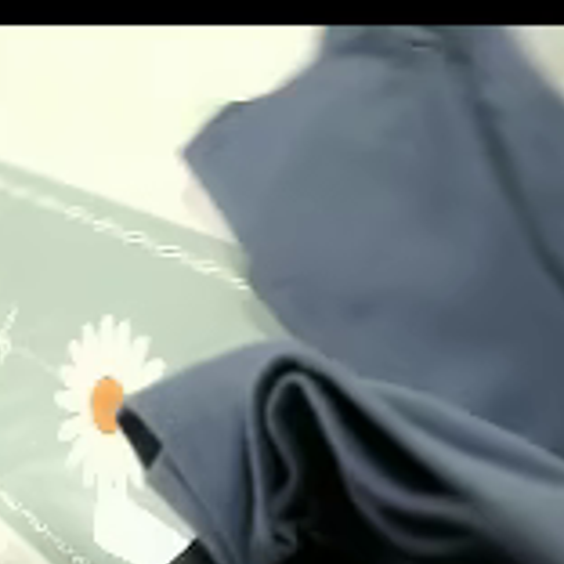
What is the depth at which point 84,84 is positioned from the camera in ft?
1.995

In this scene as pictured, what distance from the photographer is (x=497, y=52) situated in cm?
40.5

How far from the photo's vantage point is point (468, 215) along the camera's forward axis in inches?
15.94

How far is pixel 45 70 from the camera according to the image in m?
0.641

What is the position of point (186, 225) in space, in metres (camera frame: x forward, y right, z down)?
(0.530, -0.061, -0.035)

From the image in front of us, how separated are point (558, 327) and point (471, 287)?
4.6 cm

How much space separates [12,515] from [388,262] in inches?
15.02

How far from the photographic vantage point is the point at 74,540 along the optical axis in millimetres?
576

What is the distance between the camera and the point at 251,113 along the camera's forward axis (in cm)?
50.2

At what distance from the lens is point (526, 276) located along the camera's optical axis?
38.2 centimetres

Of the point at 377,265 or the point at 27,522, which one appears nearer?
the point at 377,265

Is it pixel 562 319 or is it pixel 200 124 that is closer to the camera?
pixel 562 319

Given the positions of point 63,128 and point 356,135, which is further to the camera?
point 63,128

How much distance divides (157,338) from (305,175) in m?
0.150

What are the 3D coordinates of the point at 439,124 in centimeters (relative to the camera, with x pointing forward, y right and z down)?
(42.2, 7.7, -7.6)

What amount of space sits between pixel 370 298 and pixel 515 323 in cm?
7.9

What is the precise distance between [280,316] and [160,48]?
20.7cm

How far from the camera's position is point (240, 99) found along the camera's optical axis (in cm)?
50.9

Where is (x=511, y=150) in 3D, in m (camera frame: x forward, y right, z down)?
(0.394, 0.105, -0.060)

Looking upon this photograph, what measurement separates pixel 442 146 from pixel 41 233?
1.104 feet

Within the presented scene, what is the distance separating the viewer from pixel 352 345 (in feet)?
1.422
